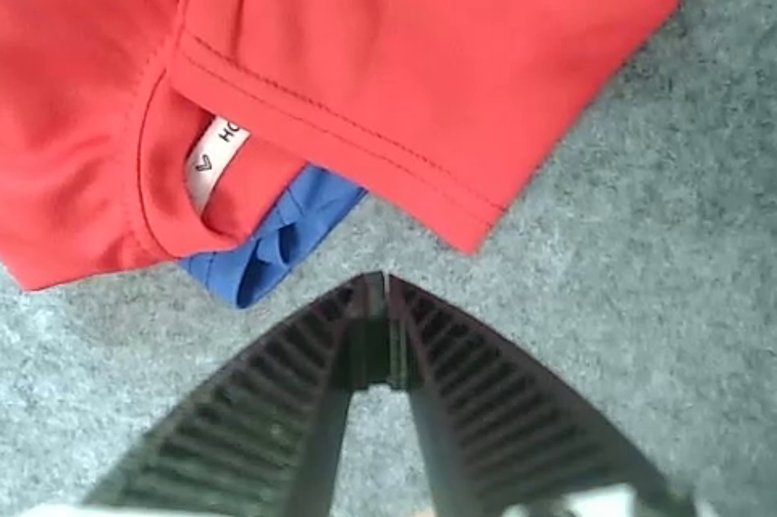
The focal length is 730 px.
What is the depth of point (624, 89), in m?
0.214
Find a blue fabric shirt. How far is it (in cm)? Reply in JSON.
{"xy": [243, 272], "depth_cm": 21.8}
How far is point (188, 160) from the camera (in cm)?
20.1
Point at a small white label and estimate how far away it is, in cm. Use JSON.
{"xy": [225, 138], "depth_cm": 20.1}
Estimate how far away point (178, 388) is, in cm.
23.8
